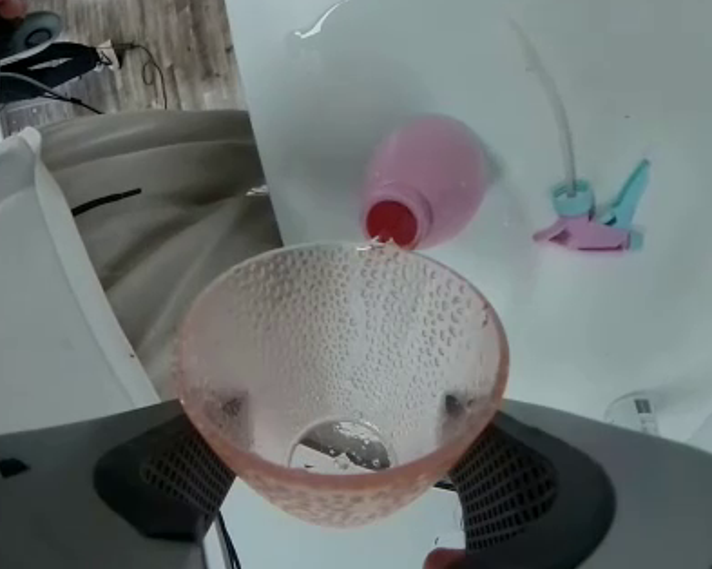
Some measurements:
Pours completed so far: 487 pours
Input: Compute the depth of the cup seen at <346, 343> in camera coordinates. [centimetres] Return JSON.
Output: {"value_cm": 10.3}
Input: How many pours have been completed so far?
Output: 487 pours
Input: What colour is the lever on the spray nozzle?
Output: The lever is light blue.
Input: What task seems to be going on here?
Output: Pouring water into a spray bottle
Input: Tell me how far into the scene pixel <370, 424> sits, measured from the camera. [centimetres] Return JSON.
Output: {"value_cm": 11.4}
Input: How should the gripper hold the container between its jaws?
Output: Grip it firmly on both sides without squeezing too hard, and tilt it slowly to avoid spills.
